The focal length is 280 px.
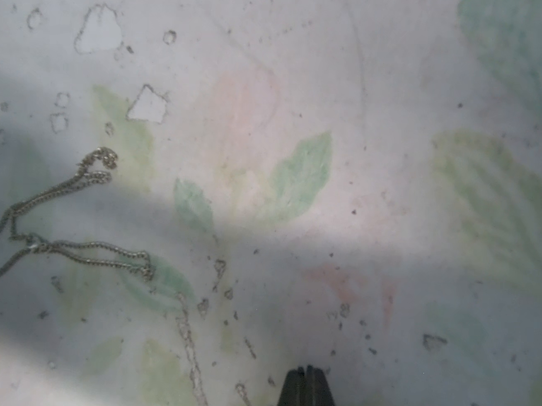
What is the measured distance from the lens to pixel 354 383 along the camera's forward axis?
90 millimetres

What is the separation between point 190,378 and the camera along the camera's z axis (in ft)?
0.353

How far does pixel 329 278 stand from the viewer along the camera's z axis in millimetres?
93

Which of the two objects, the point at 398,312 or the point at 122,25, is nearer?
the point at 398,312

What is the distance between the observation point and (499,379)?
3.03 inches

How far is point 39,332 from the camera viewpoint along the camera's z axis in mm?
129

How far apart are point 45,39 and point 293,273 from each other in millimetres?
136

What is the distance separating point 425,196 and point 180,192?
8.7 cm

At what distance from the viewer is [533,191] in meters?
0.076

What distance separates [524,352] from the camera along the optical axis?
7.5 cm

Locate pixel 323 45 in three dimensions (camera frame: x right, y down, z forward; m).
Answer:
(0.018, -0.049, 0.096)

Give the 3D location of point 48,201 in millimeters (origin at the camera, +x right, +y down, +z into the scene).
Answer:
(-93, 0, 128)

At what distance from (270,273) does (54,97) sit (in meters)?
0.113

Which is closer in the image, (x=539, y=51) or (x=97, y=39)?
(x=539, y=51)

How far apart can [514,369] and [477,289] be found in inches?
1.00

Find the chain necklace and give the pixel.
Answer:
(32, 240)

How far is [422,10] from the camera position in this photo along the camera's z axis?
87 mm

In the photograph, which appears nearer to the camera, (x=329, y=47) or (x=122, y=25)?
(x=329, y=47)
